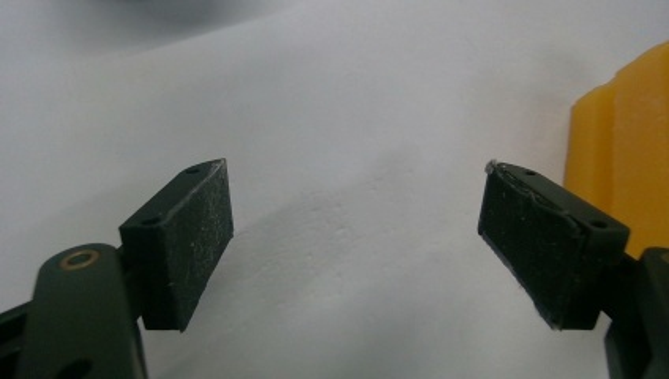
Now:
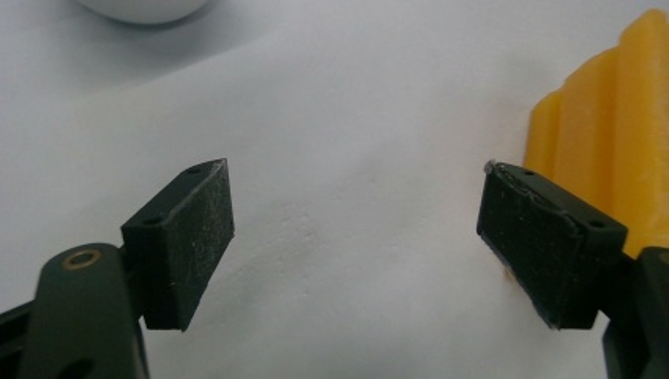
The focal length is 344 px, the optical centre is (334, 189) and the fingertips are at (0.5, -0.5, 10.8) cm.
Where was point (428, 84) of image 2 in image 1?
[464, 72]
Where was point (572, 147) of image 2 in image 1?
[636, 142]
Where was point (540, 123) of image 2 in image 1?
[586, 119]
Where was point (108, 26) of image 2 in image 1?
out of view
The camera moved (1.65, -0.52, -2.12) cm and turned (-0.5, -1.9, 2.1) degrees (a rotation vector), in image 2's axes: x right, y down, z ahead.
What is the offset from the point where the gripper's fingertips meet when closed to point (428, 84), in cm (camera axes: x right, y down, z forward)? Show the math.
In image 1: (464, 72)
Lens distortion: small
Without the rotation = (464, 72) rotated by (0.5, 1.9, -2.1) degrees = (473, 62)
Shift in x = 473 − 428 = 45 px
Pixels from centre = 473 − 334 = 139 px
Depth = (focal length × move right − pixels from centre × move ahead) ÷ shift = (344 × 1.65 − 139 × (-2.12)) ÷ 45 = (567.6 − (-294.68)) ÷ 45 = 862.28 ÷ 45 = 19.2 cm
Right of the camera = (x − centre x) × depth ÷ focal length = (428 − 334) × 19.2 ÷ 344 = 5.2 cm
Down from the camera = (y − centre y) × depth ÷ focal length = (84 − 189) × 19.2 ÷ 344 = -5.9 cm
Offset = (right, down, depth) − fingertips = (5.2, -5.9, 19.2) − (0.5, -0.5, 10.8) = (4.7, -5.4, 8.4) cm
Between the fingers? no
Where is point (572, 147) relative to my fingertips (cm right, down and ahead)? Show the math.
In image 1: (636, 142)
Lens distortion: small
Without the rotation = (636, 142) rotated by (0.5, 1.9, -2.1) degrees = (655, 126)
Shift in x = 655 − 572 = 83 px
Pixels from centre = 655 − 334 = 321 px
Depth = (focal length × move right − pixels from centre × move ahead) ÷ shift = (344 × 1.65 − 321 × (-2.12)) ÷ 83 = (567.6 − (-680.52)) ÷ 83 = 1248.12 ÷ 83 = 15.0 cm
Right of the camera ≈ 10.5 cm
Down from the camera ≈ -1.9 cm
Offset = (right, down, depth) − fingertips = (10.5, -1.9, 15.0) − (0.5, -0.5, 10.8) = (10.0, -1.4, 4.2) cm
Between the fingers? no
